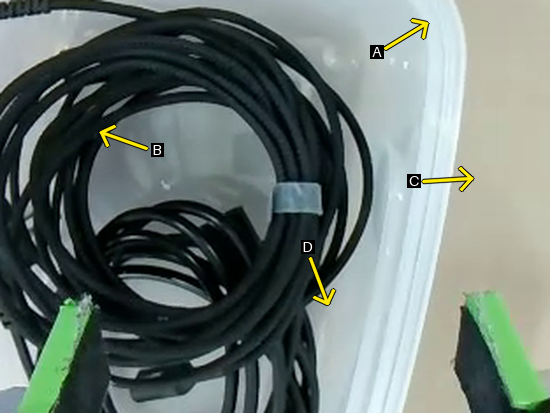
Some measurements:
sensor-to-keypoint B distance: 26.8 centimetres
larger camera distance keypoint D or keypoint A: keypoint D
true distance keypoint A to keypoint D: 17.3 centimetres
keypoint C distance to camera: 29.3 centimetres
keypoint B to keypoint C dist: 17.2 centimetres
